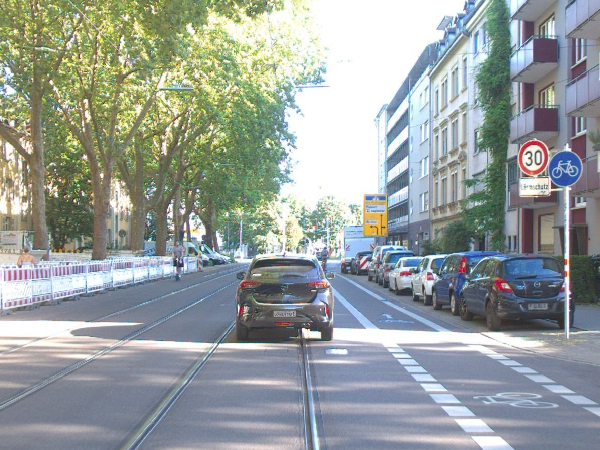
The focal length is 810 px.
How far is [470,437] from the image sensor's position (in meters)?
6.60

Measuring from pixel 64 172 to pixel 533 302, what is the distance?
57.6 m

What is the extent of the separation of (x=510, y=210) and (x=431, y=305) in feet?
58.7

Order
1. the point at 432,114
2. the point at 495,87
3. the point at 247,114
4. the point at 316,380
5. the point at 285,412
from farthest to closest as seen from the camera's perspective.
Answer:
1. the point at 432,114
2. the point at 247,114
3. the point at 495,87
4. the point at 316,380
5. the point at 285,412

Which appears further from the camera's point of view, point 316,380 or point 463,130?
point 463,130

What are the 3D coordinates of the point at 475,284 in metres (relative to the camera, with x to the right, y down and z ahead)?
(3.76, 1.22, 17.25)

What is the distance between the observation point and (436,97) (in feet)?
204

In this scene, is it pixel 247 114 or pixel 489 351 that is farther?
pixel 247 114

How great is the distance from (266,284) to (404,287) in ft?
56.3

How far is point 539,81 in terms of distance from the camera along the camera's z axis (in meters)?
37.0

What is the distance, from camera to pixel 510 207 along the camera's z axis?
40447 mm

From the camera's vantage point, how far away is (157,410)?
7.69 m

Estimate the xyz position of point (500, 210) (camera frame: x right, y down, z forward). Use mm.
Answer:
(10192, -703, 41177)

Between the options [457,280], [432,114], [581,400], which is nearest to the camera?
[581,400]

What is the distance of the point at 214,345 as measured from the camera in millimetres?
13144

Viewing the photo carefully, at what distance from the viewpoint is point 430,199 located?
2503 inches

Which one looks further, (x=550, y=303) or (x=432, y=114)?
(x=432, y=114)

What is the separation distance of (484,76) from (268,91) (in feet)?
64.8

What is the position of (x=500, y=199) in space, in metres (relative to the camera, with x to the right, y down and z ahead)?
(10.13, -1.23, 40.90)

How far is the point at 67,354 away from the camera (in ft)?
38.9

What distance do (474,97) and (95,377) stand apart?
41925mm

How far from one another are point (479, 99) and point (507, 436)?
36885mm

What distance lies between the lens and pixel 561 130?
111ft
